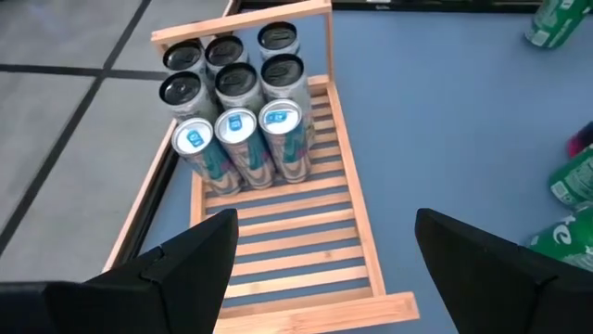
Prompt: Would packing the green Sprite can near (571, 180) away shrink the tally of items right of the gripper in the camera's view?
Response: yes

Prompt: Which one, the blue-topped can near (239, 137) or the green Sprite can near (571, 180), is not the rightmost of the two?
Response: the blue-topped can

Prompt: Would the blue-topped can near (239, 137) survive a crop that discards everything to the right of the gripper?
Response: yes

